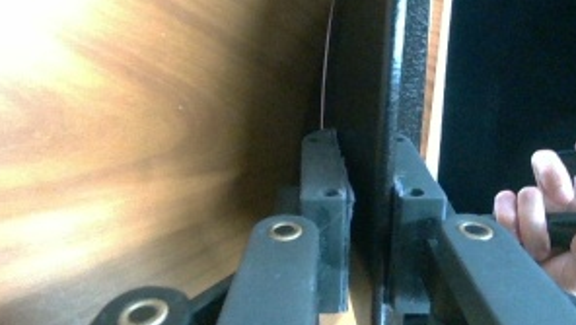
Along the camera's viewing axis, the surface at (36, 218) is 72 millimeters out.
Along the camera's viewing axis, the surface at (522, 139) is 1006 millimeters out.
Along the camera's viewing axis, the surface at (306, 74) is 150 millimeters out.
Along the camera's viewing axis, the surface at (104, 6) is 76 millimeters out.
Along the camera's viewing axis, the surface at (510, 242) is 67 millimeters out.
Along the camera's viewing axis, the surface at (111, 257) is 87 millimeters out.
